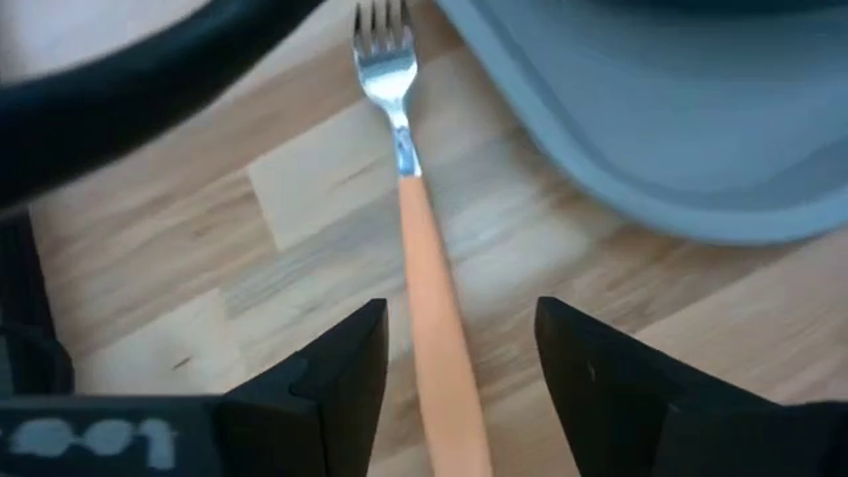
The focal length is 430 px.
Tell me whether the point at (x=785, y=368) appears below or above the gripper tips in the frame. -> below
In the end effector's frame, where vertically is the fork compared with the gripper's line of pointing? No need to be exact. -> up: 7 cm
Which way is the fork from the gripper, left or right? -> left
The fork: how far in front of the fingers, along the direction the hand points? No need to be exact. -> around 11 cm
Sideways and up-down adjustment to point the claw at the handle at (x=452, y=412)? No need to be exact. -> left: 0 cm, down: 4 cm
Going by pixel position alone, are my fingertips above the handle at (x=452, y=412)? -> yes
